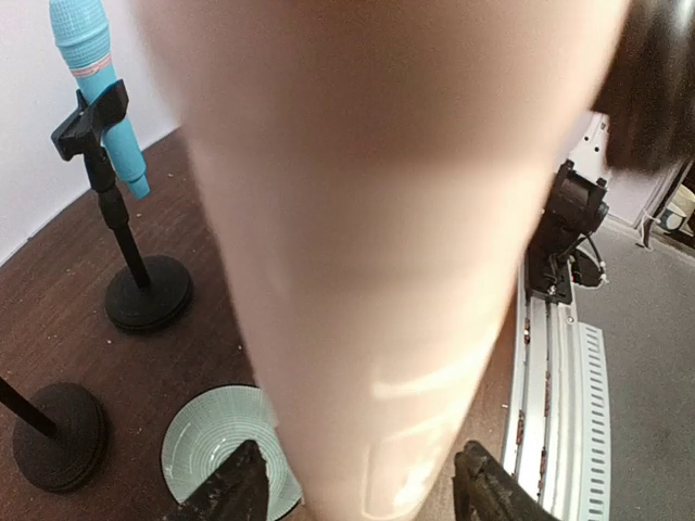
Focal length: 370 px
### Find the microphone in the camera frame (x right, y down, z forward) and report its coordinates in inches.
(-8.0, -6.4, 7.5)

